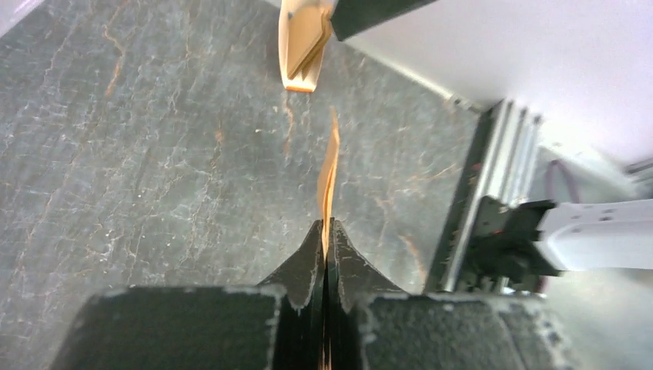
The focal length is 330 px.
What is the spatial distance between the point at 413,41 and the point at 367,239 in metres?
0.360

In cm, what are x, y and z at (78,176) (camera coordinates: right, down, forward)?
(-33.4, -1.2, 43.3)

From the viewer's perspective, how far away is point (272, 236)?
18.17 inches

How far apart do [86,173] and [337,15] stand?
0.427 meters

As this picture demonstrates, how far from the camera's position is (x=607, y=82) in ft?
1.691

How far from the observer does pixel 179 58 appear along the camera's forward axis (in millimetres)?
517

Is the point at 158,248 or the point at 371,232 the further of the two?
the point at 371,232

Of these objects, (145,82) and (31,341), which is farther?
(145,82)

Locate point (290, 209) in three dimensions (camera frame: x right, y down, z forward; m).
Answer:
(-0.059, 0.034, 0.479)

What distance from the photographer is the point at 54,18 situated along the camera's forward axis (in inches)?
19.50

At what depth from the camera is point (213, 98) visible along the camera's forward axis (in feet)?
1.667

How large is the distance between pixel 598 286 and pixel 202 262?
2.043ft

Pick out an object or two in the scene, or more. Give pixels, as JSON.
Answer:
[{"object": "filter", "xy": [329, 173]}]

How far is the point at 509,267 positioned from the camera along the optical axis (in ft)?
1.361

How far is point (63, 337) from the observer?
377 mm

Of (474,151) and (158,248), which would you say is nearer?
(158,248)

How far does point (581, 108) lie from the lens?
1.887 ft

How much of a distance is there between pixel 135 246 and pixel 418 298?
473 mm
